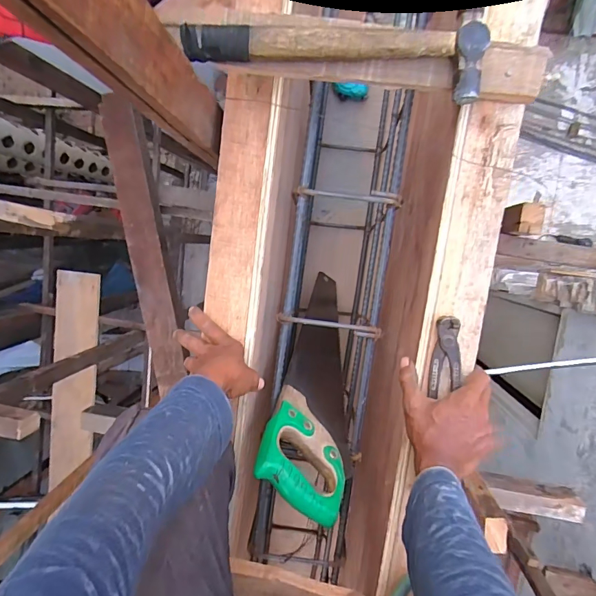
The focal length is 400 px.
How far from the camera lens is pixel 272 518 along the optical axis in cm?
97.0

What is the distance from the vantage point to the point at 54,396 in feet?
7.36

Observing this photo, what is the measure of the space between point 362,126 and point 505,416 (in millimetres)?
2136

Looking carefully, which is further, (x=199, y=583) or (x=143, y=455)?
(x=199, y=583)

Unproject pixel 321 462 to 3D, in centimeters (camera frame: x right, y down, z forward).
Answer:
(2.9, 21.0, 51.3)

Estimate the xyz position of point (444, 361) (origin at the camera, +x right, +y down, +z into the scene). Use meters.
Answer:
(0.175, 0.076, 0.482)

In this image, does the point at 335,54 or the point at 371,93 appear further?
the point at 371,93

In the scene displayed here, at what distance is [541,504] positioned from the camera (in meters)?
0.91

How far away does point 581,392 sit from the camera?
174.5 centimetres

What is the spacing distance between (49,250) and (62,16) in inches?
94.20

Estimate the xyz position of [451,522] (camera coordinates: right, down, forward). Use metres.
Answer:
(0.141, 0.206, 0.369)

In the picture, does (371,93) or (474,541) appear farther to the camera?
(371,93)

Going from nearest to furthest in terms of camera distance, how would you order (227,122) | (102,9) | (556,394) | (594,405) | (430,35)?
(102,9) < (430,35) < (227,122) < (594,405) < (556,394)

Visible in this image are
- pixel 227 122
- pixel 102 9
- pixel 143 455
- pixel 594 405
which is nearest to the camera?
pixel 102 9

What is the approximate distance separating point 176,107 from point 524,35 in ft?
1.26

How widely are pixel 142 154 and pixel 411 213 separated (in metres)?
0.59

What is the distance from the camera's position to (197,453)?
1.165 ft

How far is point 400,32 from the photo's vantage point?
0.41 metres

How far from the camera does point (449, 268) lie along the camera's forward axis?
0.47 metres

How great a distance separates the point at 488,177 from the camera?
1.505 ft

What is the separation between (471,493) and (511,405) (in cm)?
181.6

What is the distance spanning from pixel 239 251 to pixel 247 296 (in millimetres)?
57

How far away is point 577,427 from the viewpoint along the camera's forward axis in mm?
1760
